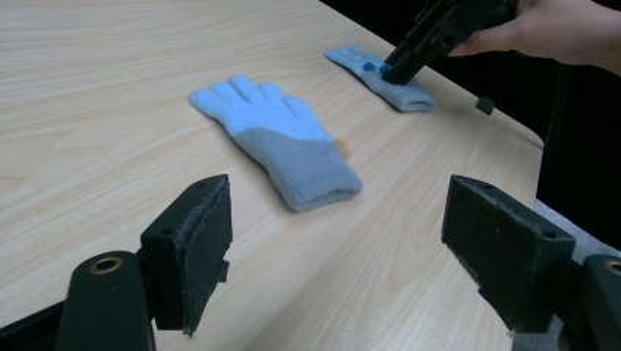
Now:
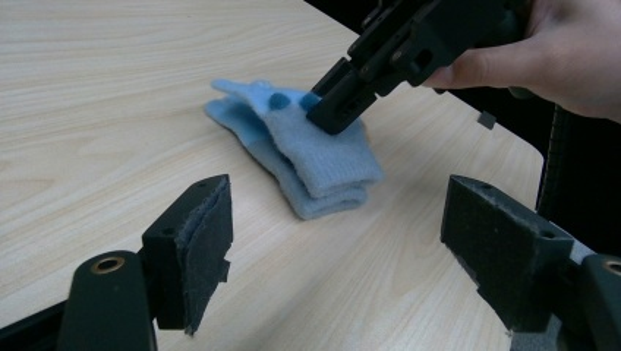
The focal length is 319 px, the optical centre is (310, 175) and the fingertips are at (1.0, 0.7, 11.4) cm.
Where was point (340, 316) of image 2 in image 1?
[334, 313]
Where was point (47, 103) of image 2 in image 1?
[18, 95]
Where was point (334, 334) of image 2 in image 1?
[328, 332]
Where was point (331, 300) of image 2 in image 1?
[325, 297]
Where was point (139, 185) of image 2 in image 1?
[119, 180]
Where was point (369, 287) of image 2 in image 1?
[365, 281]
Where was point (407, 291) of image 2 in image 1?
[405, 285]
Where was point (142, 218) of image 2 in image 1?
[123, 215]
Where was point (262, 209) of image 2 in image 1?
[253, 202]
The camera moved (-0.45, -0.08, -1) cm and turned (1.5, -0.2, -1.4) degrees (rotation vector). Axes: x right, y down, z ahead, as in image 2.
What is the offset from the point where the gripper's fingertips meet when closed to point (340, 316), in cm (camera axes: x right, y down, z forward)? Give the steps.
Match in image 1: (334, 313)
Lens distortion: small
Corrected for the turn = (334, 313) rotated by (-1.5, 0.2, 1.4) degrees = (332, 324)
Shift in x = 332 - 340 = -8 px, too small to triangulate
Depth by eye: about 16.1 cm
Right of the camera = (x - centre x) * depth / focal length = (340 - 310) * 16.1 / 319 = 1.5 cm
Down from the camera = (y - centre y) * depth / focal length = (316 - 175) * 16.1 / 319 = 7.1 cm
Offset = (right, down, depth) - fingertips = (1.5, 7.1, 16.1) - (1.0, 0.7, 11.4) = (0.5, 6.4, 4.7) cm
Would the fingertips close on that exact spot? no
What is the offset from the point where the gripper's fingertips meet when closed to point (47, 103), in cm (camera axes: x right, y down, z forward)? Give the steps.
Match in image 1: (18, 95)
Lens distortion: small
Corrected for the turn = (18, 95) rotated by (-1.5, 0.2, 1.4) degrees = (24, 97)
Shift in x = 24 - 47 = -23 px
Pixels from centre = 24 - 310 = -286 px
Depth = (focal length * move right - pixels from centre * move ahead) / shift = (319 * (-0.45) - (-286) * (-1)) / (-23) = (-143.55 - 286) / (-23) = -429.55 / (-23) = 18.7 cm
Right of the camera: about -15.6 cm
Down from the camera: about -4.3 cm
Offset = (right, down, depth) - fingertips = (-15.6, -4.3, 18.7) - (1.0, 0.7, 11.4) = (-16.6, -5.0, 7.3) cm
Would the fingertips close on that exact spot? no
